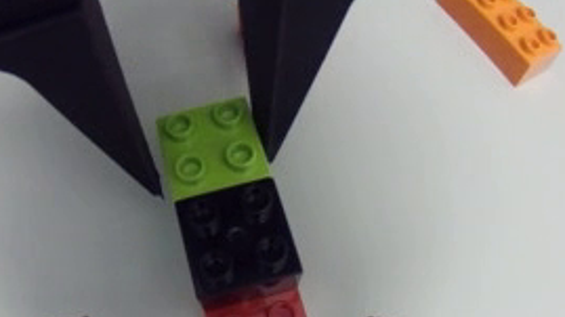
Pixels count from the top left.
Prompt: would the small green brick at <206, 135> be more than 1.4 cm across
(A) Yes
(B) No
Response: A

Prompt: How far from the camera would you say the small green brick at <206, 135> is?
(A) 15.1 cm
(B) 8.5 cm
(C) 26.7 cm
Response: A

